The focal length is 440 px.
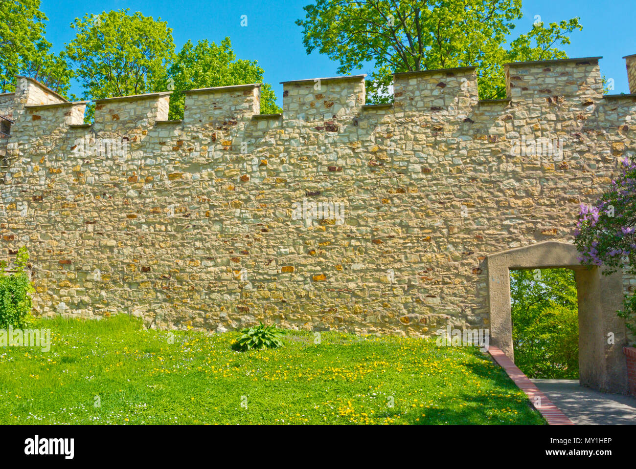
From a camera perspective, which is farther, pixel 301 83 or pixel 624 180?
pixel 301 83

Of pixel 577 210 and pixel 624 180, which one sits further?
pixel 577 210

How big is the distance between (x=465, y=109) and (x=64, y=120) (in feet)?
26.9

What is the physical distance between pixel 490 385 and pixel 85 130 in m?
9.01

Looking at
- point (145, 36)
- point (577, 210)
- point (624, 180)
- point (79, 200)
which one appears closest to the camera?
point (624, 180)

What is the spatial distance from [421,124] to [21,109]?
28.0ft

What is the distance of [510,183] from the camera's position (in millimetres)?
7727

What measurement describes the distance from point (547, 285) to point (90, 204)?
626 inches

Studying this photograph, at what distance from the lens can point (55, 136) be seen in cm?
942

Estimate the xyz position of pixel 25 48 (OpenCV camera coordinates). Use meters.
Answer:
(-9.25, -5.90, 13.98)

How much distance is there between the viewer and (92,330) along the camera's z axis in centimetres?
836

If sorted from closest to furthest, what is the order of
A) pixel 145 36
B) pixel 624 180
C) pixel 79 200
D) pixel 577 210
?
pixel 624 180 < pixel 577 210 < pixel 79 200 < pixel 145 36

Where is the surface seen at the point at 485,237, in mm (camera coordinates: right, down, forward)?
(2904, 47, 7684)

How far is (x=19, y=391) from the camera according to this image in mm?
5508

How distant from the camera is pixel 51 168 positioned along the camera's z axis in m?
9.30

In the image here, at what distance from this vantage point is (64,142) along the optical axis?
30.7ft

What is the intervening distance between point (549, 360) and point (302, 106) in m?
15.5

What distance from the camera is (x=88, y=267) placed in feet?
29.1

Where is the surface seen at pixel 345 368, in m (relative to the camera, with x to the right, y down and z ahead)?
(0.39, 1.91, 6.29)

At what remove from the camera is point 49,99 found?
10.3 metres

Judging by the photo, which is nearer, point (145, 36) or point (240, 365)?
point (240, 365)

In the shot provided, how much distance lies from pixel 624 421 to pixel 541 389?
2511 mm

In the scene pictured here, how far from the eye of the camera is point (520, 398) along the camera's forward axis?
527 centimetres
